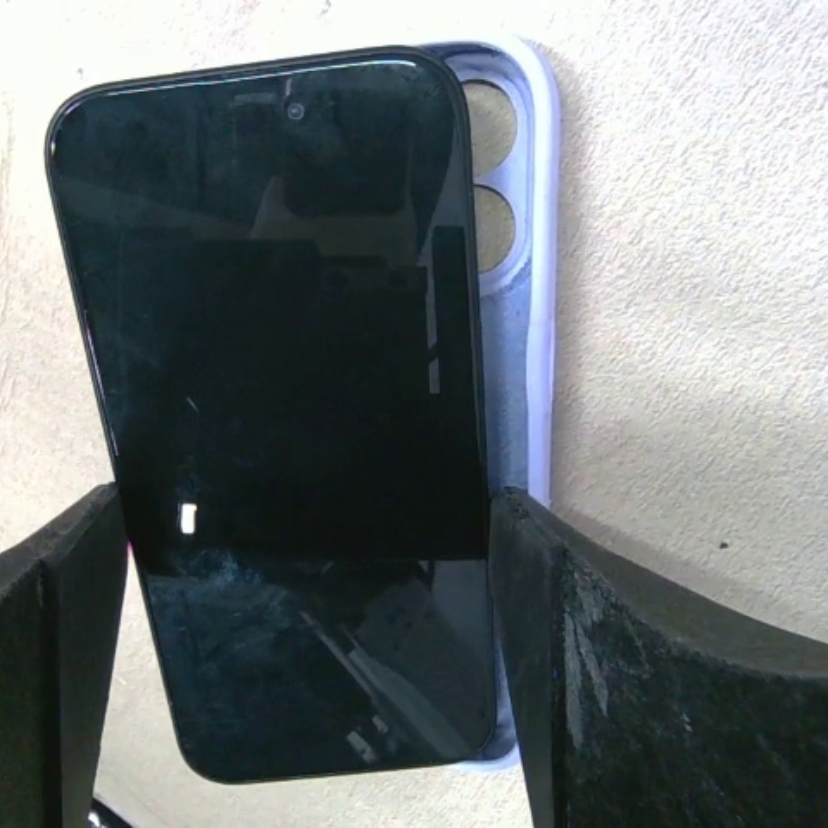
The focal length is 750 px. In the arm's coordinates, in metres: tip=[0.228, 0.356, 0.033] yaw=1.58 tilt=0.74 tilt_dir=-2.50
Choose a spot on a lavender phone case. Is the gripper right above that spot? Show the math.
Lavender phone case: pixel (525, 259)
Where the gripper would land: (311, 502)
Gap right in the picture: about 0.034 m
Gap up in the picture: about 0.048 m
Picture right, in the arm's axes = (cos(yaw), sin(yaw)) = (cos(1.58), sin(1.58)) = (-0.009, 1.000)
Picture up, in the arm's axes = (-sin(yaw), cos(yaw)) = (-1.000, -0.009)
Move = gap right * picture right + gap up * picture up = 0.034 * (-0.009, 1.000) + 0.048 * (-1.000, -0.009) = (-0.048, 0.034) m
New position = tip + move = (0.228, 0.356) + (-0.048, 0.034) = (0.180, 0.390) m
Length of the move = sqrt((-0.048)^2 + 0.034^2) = 0.059 m
Lined up (within 0.02 m)? 0.059 >= 0.02, so no
